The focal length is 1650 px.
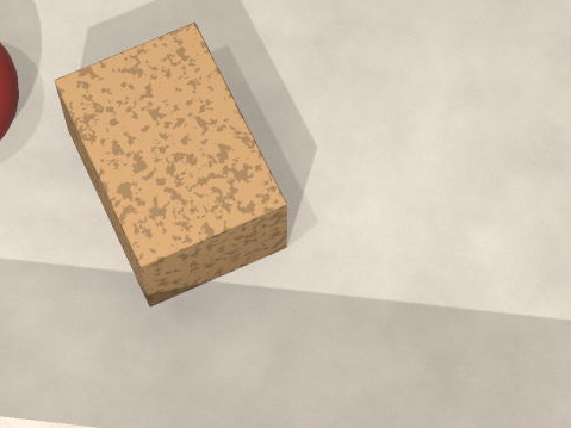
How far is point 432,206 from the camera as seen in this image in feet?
2.559

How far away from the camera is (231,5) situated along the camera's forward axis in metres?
0.820

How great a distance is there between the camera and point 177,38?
751 mm

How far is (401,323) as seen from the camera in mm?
758

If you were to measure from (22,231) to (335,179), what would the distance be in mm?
150

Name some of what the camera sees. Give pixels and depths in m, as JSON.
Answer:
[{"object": "box", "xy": [173, 163], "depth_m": 0.728}]

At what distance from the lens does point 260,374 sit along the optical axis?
0.748m

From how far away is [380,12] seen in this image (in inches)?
32.26

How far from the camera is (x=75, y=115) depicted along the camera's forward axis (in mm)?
737

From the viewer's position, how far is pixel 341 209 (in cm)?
77.9

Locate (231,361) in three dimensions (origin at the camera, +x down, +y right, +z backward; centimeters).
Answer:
(6.7, -2.4, -75.1)

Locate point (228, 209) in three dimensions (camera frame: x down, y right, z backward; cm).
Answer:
(-0.2, -2.5, -72.0)
